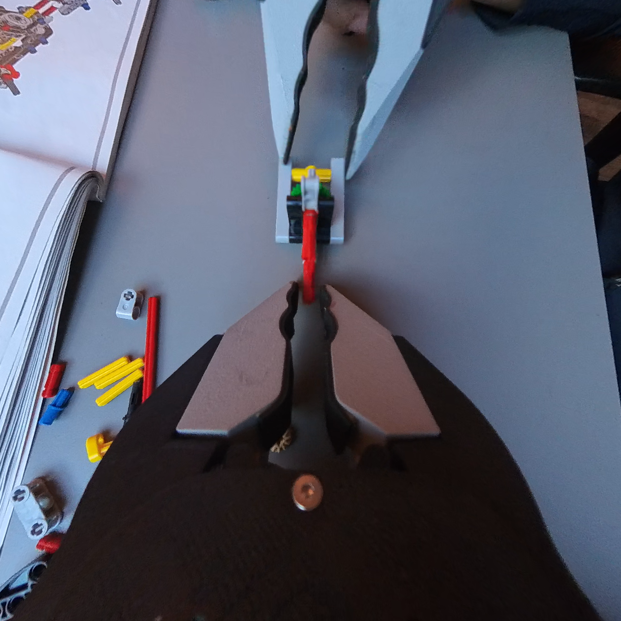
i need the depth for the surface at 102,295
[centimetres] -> 14.1
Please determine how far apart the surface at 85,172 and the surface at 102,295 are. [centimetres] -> 6.6
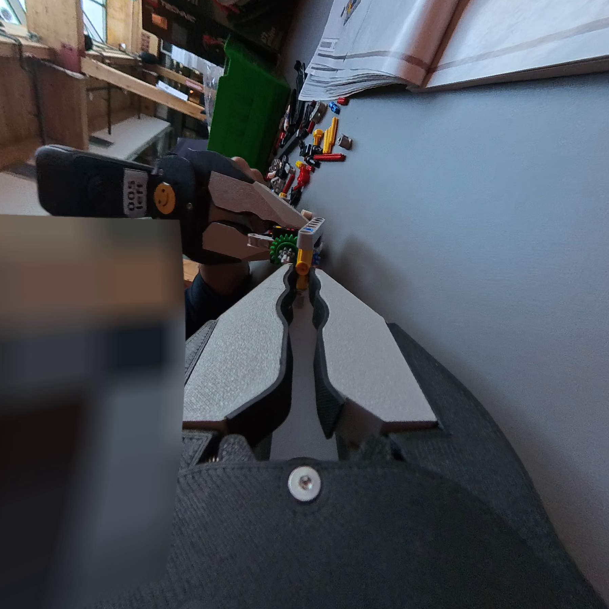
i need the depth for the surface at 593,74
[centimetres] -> 7.2
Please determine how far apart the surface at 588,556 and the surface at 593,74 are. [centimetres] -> 11.6
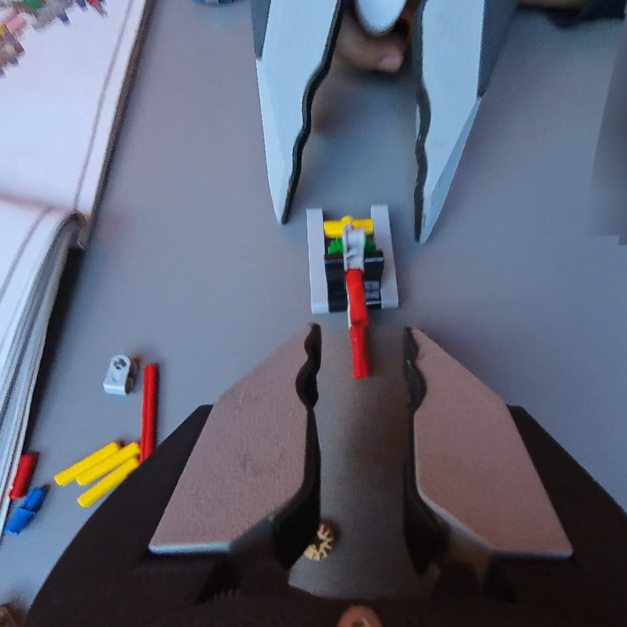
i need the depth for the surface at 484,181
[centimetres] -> 22.0
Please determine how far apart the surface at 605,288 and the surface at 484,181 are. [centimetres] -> 8.9
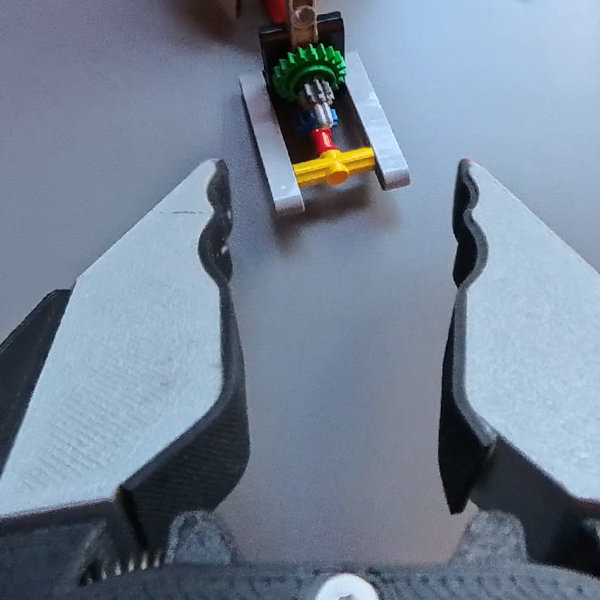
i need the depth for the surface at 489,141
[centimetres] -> 17.7
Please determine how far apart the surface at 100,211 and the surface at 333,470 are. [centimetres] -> 10.3
